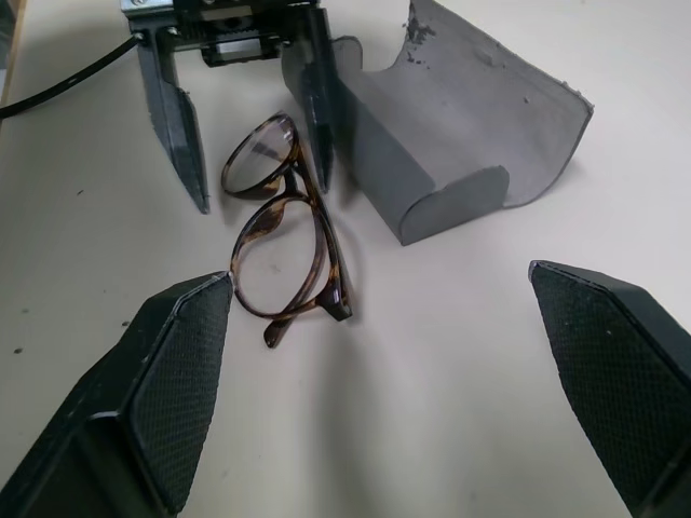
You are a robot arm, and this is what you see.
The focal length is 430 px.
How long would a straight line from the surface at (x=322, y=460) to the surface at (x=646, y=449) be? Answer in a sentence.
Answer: The segment joining the surface at (x=322, y=460) and the surface at (x=646, y=449) has a length of 8.9 centimeters.
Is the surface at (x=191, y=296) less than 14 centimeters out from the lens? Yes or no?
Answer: Yes.
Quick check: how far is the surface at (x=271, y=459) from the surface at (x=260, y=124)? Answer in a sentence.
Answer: The straight-line distance between the surface at (x=271, y=459) and the surface at (x=260, y=124) is 17.6 centimeters.
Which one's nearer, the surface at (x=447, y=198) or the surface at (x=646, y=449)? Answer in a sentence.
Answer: For the surface at (x=447, y=198) versus the surface at (x=646, y=449), closer to the camera is the surface at (x=646, y=449).
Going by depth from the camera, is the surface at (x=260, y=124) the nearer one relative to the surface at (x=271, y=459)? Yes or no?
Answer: No.
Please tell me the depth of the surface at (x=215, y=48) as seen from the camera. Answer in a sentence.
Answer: The z-distance from the camera to the surface at (x=215, y=48) is 19.7 centimeters.
